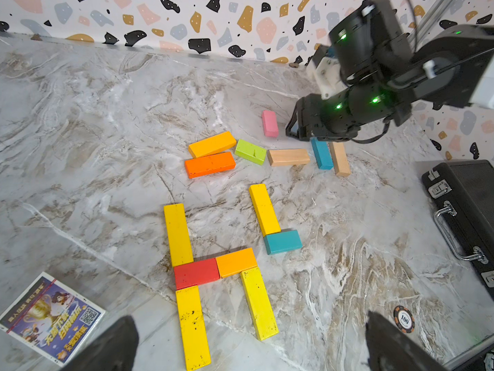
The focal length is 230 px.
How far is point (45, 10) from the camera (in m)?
0.449
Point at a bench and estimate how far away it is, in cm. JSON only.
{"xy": [32, 123], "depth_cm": 37.4}
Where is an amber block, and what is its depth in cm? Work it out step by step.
Position in the image: (236, 262)
Endpoints: (218, 268), (254, 256)
Apparent size = √((254 - 218)² + (268 - 256)²) = 38 px
Physical size ≈ 5.8 cm
Distance = focal length × physical size / apparent size = 230 × 5.8 / 38 = 35.1 cm
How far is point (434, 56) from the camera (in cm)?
23.7
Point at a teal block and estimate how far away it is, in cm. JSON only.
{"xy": [282, 242], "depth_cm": 38.8}
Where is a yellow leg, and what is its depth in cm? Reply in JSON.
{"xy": [259, 303], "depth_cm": 33.4}
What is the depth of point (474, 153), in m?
0.644
